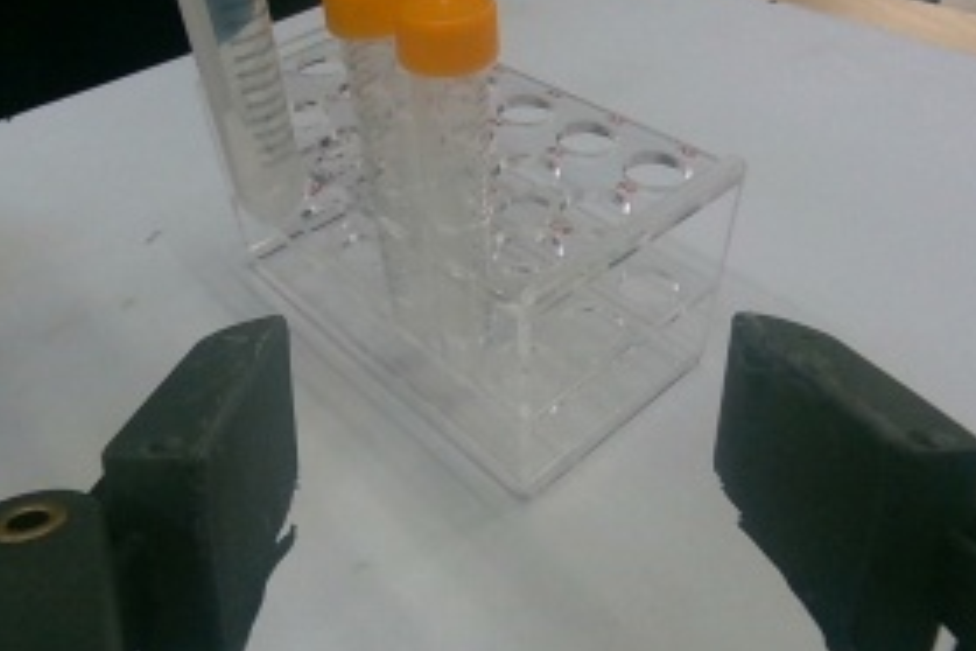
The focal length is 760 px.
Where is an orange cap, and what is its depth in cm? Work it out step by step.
Position in the image: (446, 15)
Opposite edges: (397, 29), (494, 29)
Size in the image = 494 - 397 = 97 px
Actual size ≈ 1.9 cm
Distance from the camera = focal length * actual size / size in the image = 760 * 1.9 / 97 = 14.9 cm
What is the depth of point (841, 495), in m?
0.08
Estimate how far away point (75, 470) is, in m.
0.23
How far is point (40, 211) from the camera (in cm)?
33.1
